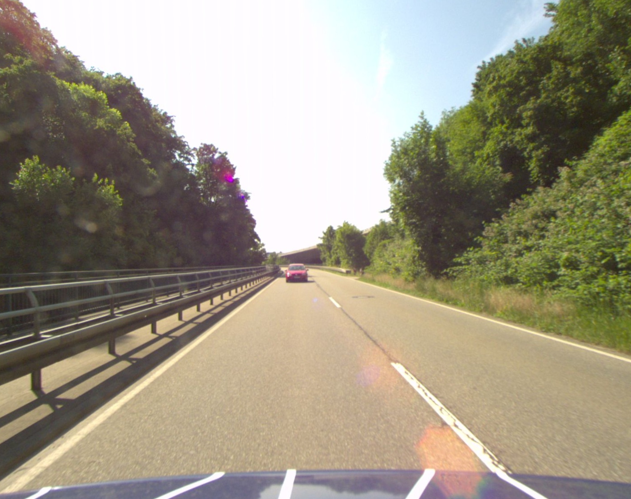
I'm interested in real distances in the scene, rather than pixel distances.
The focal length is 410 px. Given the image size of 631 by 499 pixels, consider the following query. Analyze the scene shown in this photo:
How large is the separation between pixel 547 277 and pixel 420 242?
954 centimetres

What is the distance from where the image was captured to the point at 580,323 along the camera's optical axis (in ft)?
27.4

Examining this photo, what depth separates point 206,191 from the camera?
177ft

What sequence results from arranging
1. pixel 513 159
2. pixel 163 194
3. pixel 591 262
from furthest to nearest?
pixel 163 194 → pixel 513 159 → pixel 591 262

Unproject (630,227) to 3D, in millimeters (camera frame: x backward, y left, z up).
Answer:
(-10810, -7904, 530)

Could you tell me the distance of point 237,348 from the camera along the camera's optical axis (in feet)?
26.3

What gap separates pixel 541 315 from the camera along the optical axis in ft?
31.6

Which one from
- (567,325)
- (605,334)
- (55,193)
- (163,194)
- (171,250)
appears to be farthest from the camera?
(163,194)

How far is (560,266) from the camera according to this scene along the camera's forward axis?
11480mm

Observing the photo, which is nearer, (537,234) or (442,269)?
(537,234)

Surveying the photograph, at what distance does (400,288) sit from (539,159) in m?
9.01

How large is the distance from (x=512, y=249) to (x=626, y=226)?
409 cm

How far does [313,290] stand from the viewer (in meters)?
23.5

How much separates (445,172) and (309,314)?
11351 millimetres

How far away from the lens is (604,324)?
7.34 m

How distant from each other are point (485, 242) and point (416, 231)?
189 inches

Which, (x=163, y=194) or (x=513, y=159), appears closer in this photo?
(x=513, y=159)

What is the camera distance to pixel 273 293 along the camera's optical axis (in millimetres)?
22043

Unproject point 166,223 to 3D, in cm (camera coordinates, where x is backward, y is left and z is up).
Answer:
(-5214, 1934, 327)

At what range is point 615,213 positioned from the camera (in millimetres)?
11610

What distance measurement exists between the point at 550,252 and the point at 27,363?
13.3m

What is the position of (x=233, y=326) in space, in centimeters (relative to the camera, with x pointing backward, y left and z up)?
(-1083, 223, -209)
